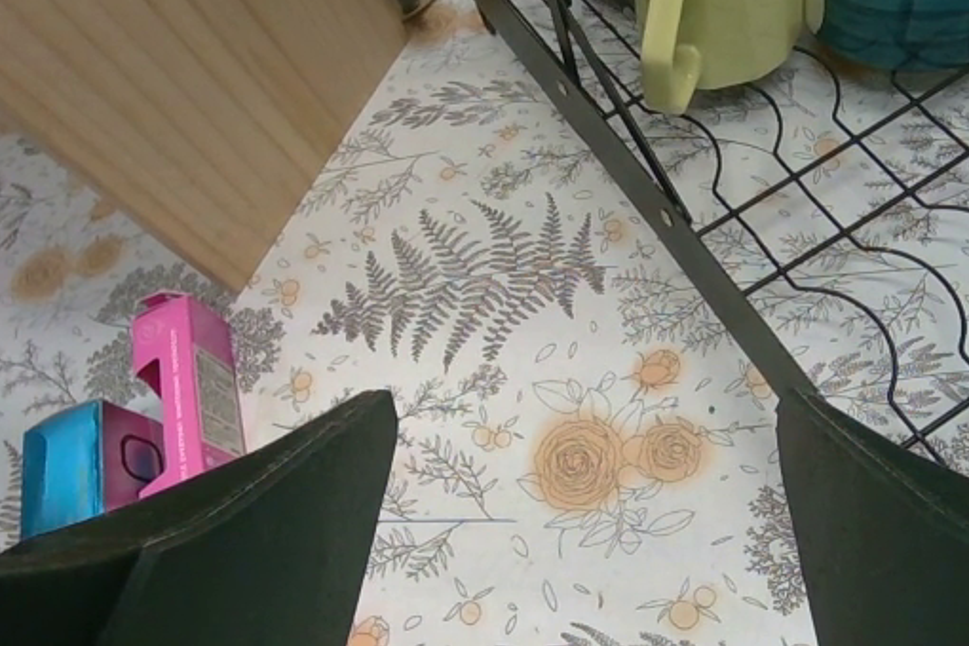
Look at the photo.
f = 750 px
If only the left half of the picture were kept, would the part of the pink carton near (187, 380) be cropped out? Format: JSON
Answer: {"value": "no"}
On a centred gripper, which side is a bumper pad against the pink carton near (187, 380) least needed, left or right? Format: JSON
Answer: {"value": "right"}
